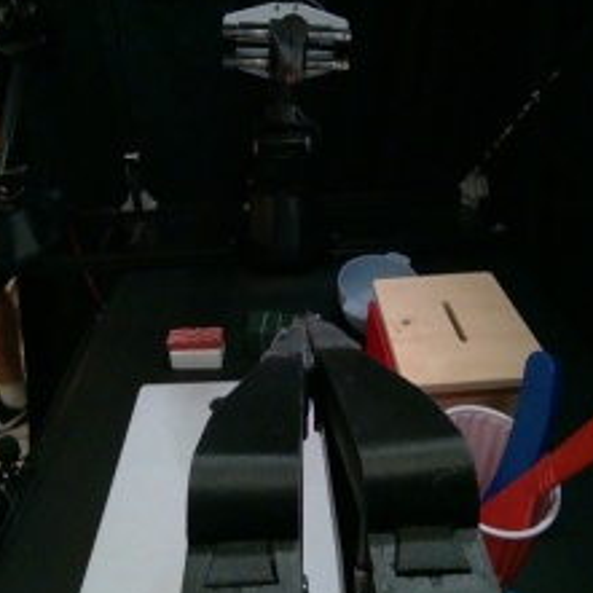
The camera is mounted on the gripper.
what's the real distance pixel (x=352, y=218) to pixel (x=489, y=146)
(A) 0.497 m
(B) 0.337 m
B
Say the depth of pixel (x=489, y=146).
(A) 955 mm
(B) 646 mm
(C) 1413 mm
A
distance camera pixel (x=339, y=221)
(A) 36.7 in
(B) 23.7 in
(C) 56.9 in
A
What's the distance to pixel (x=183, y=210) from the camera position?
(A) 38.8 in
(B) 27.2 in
A
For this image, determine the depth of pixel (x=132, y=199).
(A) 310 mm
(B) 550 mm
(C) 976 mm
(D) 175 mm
C
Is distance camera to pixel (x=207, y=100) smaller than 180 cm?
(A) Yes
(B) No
A
